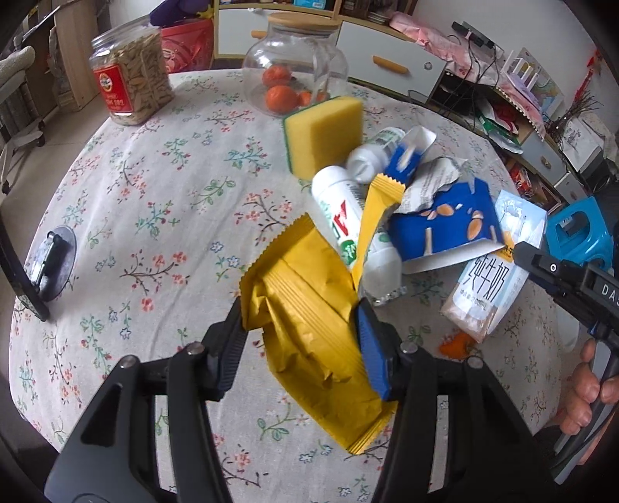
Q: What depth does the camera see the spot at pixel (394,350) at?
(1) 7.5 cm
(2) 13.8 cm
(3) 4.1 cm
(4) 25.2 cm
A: (1)
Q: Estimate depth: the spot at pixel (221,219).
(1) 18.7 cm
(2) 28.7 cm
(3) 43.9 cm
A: (1)
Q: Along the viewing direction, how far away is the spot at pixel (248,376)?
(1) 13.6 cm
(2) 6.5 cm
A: (1)
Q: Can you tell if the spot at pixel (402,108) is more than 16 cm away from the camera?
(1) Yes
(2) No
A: (1)
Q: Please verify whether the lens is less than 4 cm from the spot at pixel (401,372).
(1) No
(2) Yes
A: (1)
